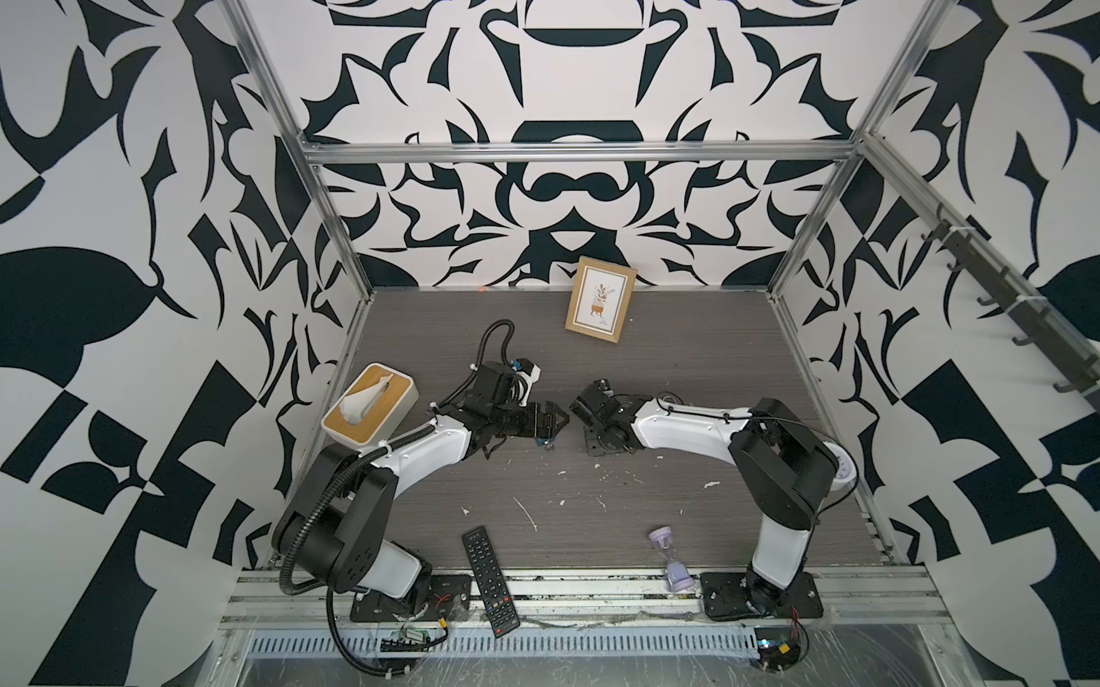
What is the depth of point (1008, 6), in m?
0.672
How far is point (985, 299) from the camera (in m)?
0.635
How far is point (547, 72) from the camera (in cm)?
84.0
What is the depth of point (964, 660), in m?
0.712
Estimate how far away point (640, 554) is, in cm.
81.5
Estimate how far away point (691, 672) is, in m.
0.694
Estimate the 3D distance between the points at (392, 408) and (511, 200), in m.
0.566
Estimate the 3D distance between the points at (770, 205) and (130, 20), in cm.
122.5
